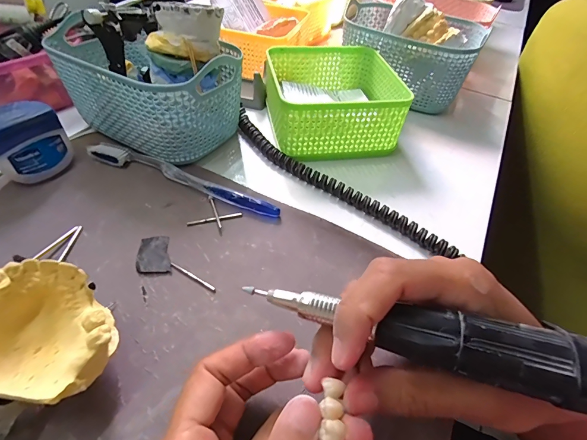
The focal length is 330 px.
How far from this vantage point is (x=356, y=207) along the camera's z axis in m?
0.295

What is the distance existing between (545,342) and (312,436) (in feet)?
0.318

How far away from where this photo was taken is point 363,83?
416mm

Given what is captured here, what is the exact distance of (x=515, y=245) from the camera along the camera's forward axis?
54.4 centimetres

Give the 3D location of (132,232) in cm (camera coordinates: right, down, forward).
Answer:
(-12.6, 0.9, 25.9)

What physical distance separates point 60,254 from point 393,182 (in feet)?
0.941

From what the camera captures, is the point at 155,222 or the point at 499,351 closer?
the point at 499,351

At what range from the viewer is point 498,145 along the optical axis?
38.1 cm

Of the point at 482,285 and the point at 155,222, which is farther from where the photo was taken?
the point at 155,222

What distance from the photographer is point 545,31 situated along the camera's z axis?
47.6 centimetres

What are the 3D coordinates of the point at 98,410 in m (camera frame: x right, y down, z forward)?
(-0.103, 0.101, 0.176)

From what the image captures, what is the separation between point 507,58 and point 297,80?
0.398m

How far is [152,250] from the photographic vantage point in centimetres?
24.5

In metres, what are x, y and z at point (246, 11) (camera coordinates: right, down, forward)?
(-0.064, -0.285, 0.455)

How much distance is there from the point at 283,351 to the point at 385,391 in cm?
4.8

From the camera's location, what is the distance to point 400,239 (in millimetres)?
279

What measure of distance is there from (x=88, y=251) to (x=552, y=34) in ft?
2.009

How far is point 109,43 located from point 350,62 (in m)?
0.258

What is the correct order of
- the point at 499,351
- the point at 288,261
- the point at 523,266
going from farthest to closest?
1. the point at 523,266
2. the point at 288,261
3. the point at 499,351

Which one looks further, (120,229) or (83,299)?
(120,229)

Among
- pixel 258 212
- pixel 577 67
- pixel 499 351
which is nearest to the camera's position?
pixel 499 351

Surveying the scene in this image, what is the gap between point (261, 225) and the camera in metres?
0.273

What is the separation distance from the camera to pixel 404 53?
374 mm
